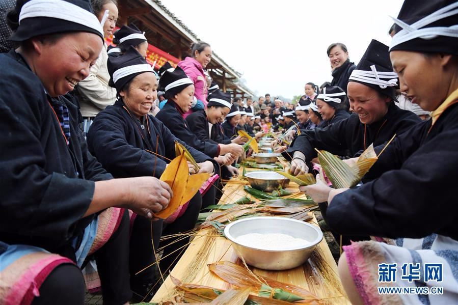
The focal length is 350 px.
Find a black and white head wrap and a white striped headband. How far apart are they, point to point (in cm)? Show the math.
Black and white head wrap: at (376, 70), depth: about 144.7 cm
White striped headband: at (375, 77), depth: about 143.3 cm
Offset across the image: about 3.7 cm
Depth offset = 144.7 - 143.3 = 1.4 cm
Total distance = sqrt(offset across the image^2 + depth offset^2) = sqrt(3.7^2 + 1.4^2) = 4.0 cm
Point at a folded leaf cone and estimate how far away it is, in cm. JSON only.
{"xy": [180, 184], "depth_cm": 104.2}
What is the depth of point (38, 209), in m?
0.744
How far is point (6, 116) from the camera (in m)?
0.744
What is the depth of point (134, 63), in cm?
152.4
